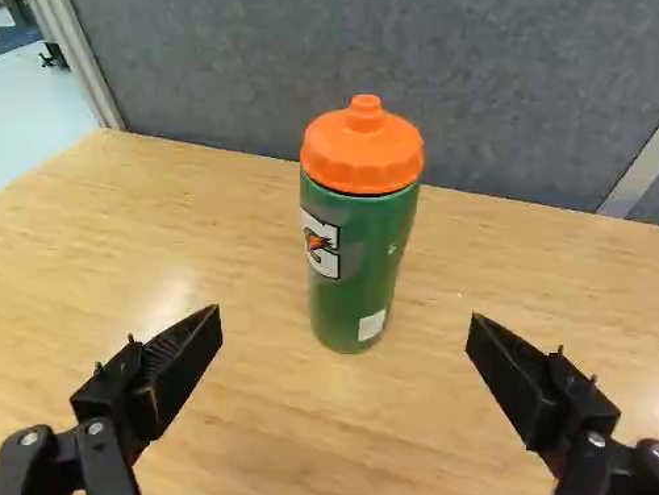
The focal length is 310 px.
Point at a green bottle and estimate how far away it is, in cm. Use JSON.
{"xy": [362, 156], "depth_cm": 15.9}
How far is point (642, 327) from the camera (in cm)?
32.9
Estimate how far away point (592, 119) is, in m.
0.399
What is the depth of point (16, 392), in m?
0.265
